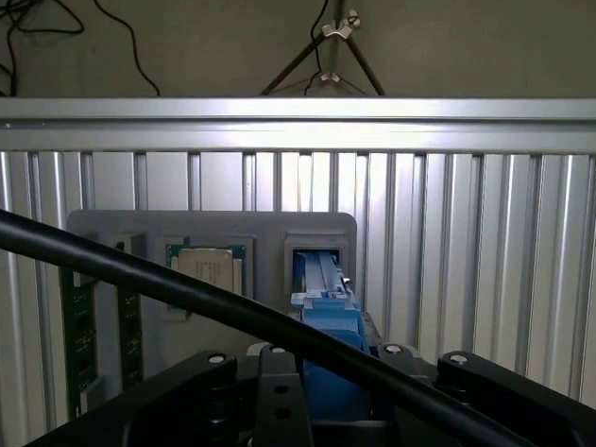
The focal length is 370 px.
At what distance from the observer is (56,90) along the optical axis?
1.11m

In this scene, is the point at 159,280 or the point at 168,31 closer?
the point at 159,280

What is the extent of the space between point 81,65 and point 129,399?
128.9cm

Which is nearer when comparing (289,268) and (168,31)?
(289,268)

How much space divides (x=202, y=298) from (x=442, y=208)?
0.22 metres

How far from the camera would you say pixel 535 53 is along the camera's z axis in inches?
42.60

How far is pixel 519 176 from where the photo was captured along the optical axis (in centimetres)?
26.0

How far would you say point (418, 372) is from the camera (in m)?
0.10

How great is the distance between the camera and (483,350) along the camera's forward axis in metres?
0.27

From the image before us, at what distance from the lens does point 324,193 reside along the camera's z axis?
0.27 metres

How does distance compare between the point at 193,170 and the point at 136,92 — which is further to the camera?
the point at 136,92

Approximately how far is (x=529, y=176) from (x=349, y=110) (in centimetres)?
13.6

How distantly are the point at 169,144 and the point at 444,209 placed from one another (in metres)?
0.20

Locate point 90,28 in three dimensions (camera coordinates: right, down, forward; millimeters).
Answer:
(-615, -576, 1097)

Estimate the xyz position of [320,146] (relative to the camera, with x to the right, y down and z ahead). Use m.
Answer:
(0.016, -0.054, 0.262)

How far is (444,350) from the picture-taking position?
0.27 meters

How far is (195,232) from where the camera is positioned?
25.9cm
